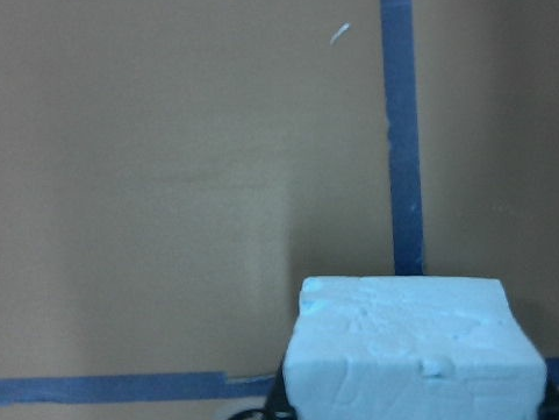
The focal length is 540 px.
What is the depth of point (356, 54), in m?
0.170
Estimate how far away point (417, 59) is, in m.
0.169
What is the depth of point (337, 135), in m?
0.173
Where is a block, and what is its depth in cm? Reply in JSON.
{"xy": [400, 362], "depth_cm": 12.2}
